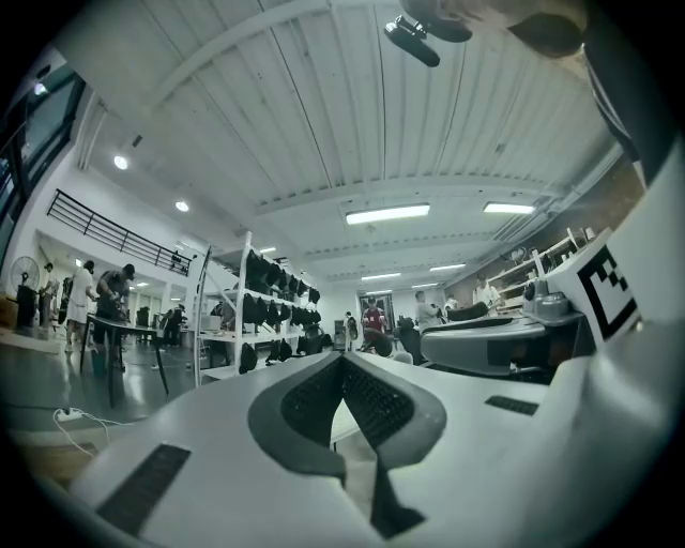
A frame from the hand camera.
- range to point [406, 245]: 3.85 m
- depth of point [285, 273]: 2.04 m
- point [201, 299] depth estimate: 1.36 m
- point [299, 320] camera depth: 2.27 m
- point [253, 249] range from camera: 1.46 m
